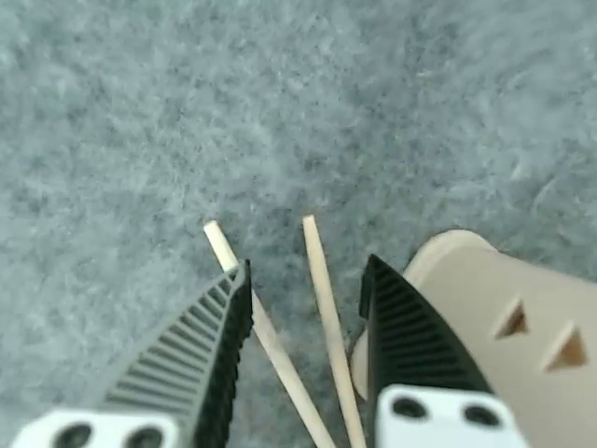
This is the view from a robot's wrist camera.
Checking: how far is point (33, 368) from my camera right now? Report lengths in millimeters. ~128 millimeters.
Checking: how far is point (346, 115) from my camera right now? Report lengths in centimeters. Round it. ~14 centimeters.
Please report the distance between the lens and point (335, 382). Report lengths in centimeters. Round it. ~15 centimeters.
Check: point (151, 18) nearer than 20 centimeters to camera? Yes.
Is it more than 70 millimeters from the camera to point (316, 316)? Yes.
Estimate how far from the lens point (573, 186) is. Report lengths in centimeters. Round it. ~16 centimeters.
